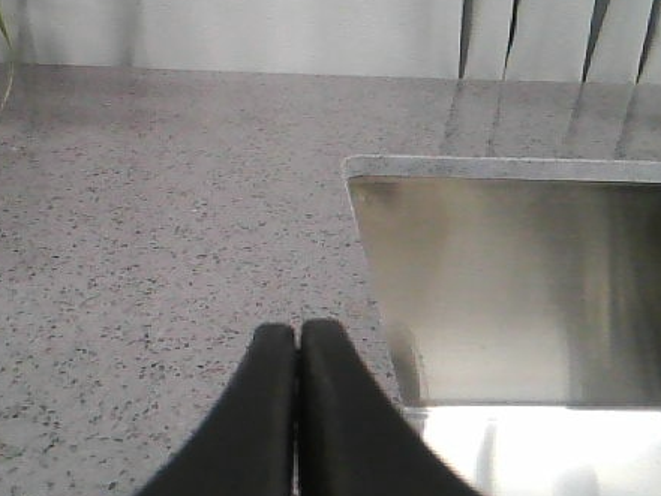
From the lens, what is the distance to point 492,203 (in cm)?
50.2

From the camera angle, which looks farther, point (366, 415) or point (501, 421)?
point (501, 421)

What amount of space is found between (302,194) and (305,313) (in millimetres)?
120

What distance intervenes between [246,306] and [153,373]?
0.057 metres

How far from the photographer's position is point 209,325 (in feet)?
1.017

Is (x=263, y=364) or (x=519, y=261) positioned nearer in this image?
(x=263, y=364)

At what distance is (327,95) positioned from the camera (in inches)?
22.90

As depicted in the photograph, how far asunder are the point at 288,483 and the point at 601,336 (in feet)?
1.753

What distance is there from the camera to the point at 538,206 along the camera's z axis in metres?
0.505

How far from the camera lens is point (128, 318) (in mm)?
310

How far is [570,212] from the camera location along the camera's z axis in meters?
0.511

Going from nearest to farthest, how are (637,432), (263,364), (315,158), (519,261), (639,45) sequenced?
(263,364) → (315,158) → (519,261) → (637,432) → (639,45)

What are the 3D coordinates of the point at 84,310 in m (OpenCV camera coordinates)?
(-0.104, 0.027, 0.311)

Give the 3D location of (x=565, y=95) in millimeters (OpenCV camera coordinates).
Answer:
(196, -128, 618)

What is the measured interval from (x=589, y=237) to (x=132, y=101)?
1.128 feet

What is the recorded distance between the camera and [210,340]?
0.302 metres

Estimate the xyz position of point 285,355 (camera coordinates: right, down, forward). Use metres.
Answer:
(-0.006, 0.015, 0.102)

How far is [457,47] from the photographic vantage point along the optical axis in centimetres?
63.8

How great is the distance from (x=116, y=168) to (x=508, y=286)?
0.940 feet

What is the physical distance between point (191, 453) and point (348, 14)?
1.923ft

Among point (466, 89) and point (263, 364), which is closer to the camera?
point (263, 364)

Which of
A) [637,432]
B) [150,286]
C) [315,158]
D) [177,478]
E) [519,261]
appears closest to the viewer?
[177,478]

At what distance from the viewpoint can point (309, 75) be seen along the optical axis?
2.051ft
